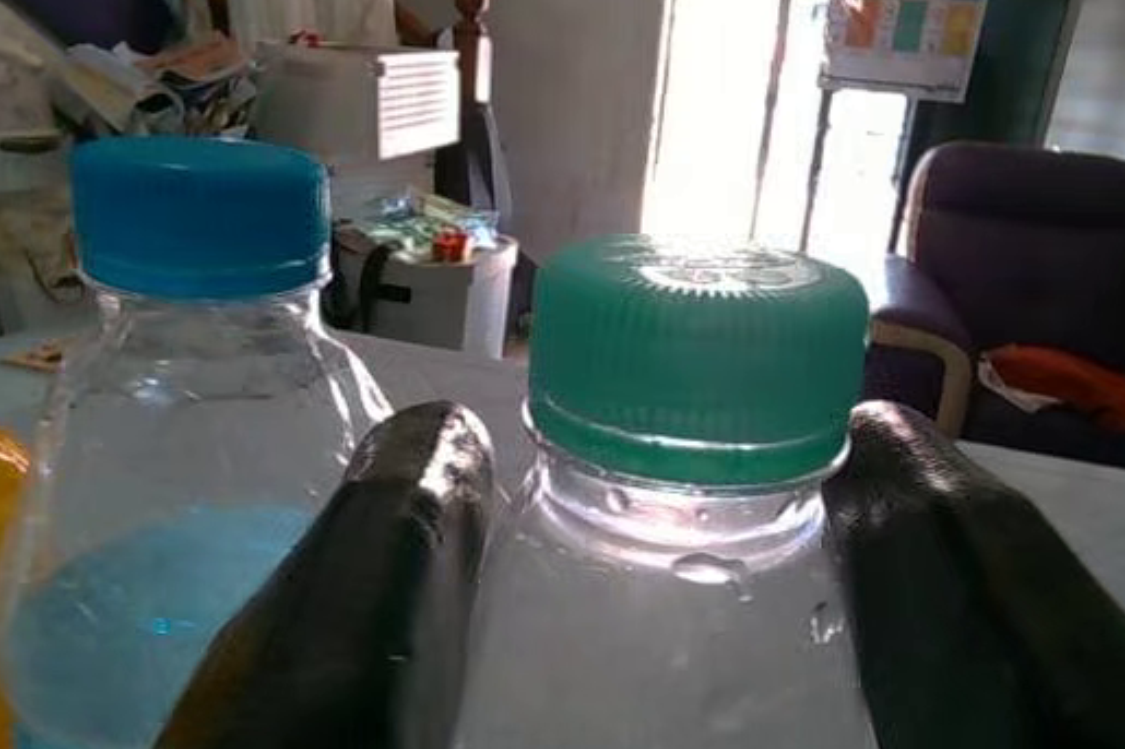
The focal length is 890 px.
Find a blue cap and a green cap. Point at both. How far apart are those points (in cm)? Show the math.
Blue cap: at (180, 217), depth ~ 12.4 cm
Green cap: at (695, 365), depth ~ 7.7 cm
Difference across the image ~ 7.0 cm
Depth difference = 12.4 - 7.7 = 4.7 cm
Total distance = sqrt(difference across the image**2 + depth difference**2) = sqrt(7.0**2 + 4.7**2) = 8.4 cm
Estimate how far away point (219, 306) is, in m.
0.132
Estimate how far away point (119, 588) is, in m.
0.128
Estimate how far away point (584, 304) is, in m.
0.080
